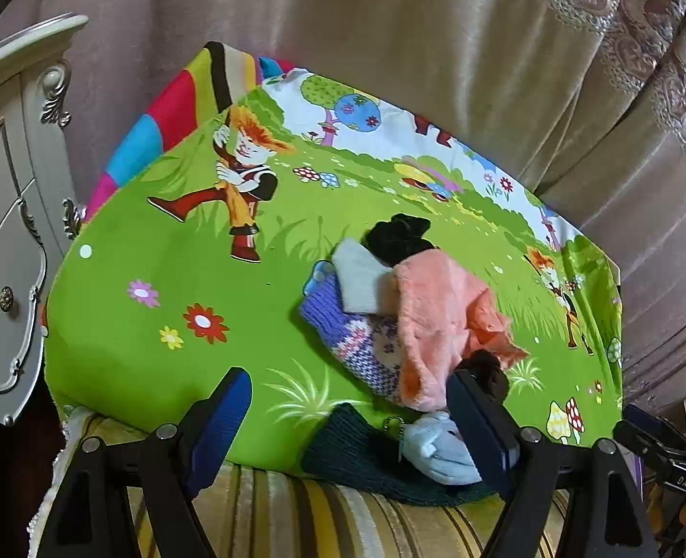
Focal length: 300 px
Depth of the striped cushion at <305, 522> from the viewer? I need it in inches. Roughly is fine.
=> Somewhere near 4 inches.
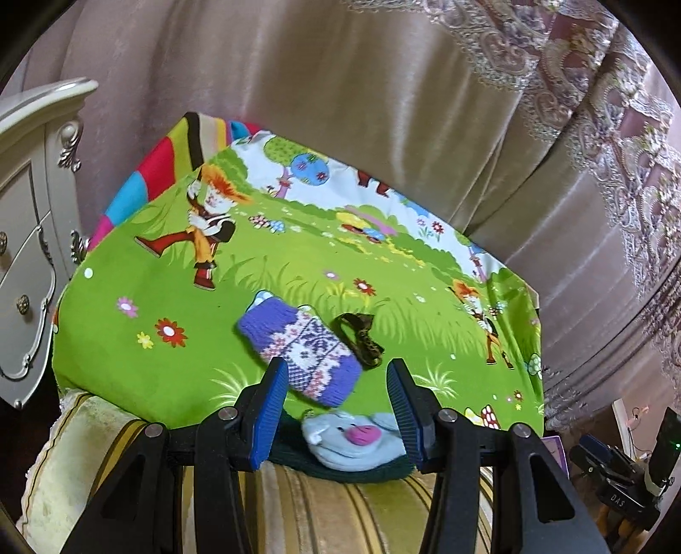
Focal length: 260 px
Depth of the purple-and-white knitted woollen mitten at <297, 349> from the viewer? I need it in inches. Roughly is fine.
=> Somewhere near 10 inches.
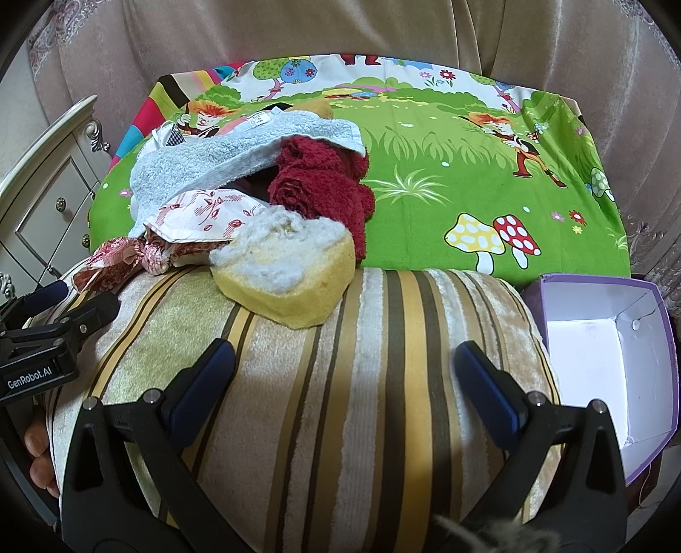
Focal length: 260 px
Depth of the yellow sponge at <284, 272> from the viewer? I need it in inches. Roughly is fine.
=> Somewhere near 4 inches.
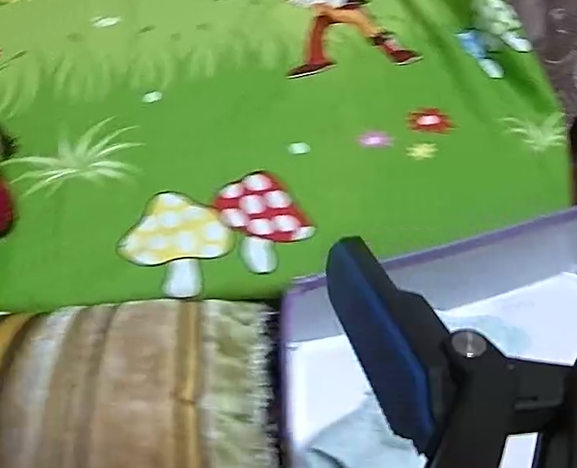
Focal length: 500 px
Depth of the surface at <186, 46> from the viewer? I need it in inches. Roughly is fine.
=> Somewhere near 16 inches.
